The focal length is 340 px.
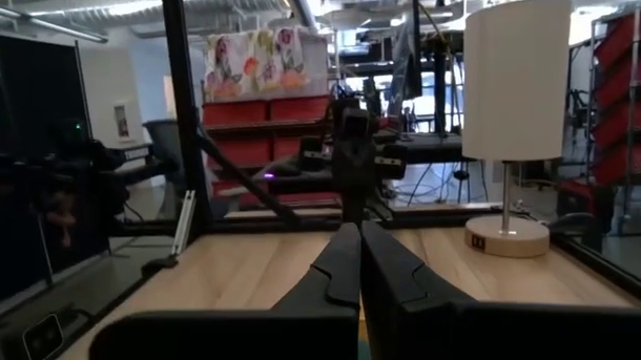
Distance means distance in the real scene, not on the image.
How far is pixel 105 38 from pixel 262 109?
112.84 inches

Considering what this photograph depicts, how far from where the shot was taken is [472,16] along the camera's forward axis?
55.1 cm

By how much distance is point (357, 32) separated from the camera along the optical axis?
429.3 cm

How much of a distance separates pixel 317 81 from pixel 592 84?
234.6cm

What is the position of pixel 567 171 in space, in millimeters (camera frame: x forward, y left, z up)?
(3420, -2480, 84)

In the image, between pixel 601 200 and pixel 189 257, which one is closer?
pixel 189 257

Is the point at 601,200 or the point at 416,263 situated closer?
the point at 416,263

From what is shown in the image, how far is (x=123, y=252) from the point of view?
73.9 cm

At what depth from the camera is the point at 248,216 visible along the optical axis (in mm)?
847

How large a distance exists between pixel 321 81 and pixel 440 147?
176.0cm

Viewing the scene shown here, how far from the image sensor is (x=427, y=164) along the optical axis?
1.067 metres

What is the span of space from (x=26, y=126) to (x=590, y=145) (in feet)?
14.171

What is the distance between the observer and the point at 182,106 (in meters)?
0.741

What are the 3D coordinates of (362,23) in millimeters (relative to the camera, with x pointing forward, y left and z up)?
(4238, -515, 1943)

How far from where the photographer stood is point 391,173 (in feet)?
2.005

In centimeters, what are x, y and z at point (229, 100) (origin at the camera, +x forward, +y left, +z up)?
(261.0, 69.4, 61.0)

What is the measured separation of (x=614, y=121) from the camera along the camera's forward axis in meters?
2.691

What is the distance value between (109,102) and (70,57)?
1550 millimetres

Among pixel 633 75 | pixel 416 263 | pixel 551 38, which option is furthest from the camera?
pixel 633 75

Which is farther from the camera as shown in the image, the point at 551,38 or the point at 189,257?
the point at 189,257

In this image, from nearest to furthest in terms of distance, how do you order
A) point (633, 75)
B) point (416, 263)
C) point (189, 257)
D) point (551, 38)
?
1. point (416, 263)
2. point (551, 38)
3. point (189, 257)
4. point (633, 75)

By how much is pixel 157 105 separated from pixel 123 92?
0.426 meters

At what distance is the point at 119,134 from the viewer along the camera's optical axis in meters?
4.023
